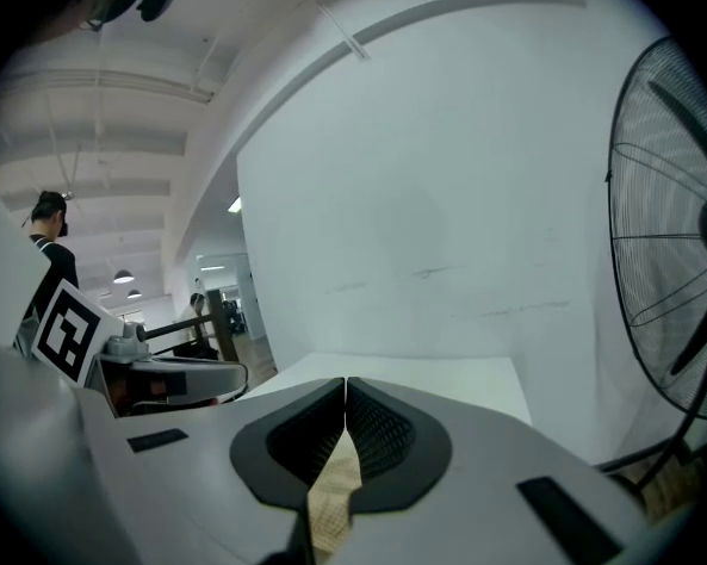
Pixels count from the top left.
<question>how far pixel (205,184) from pixel (249,322)
Measure in cm. A rough figure will do.</question>
<answer>396 cm.</answer>
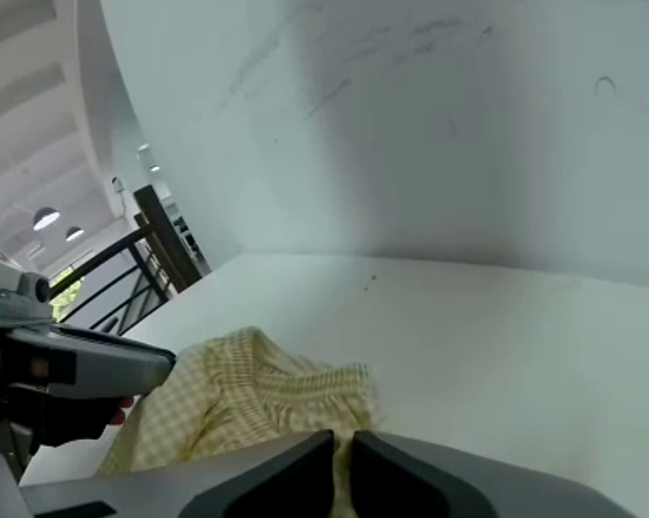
<question>how far pixel (400,308) from pixel (184,273)
Measure in cm. A rough figure will do.</question>
<answer>226 cm.</answer>
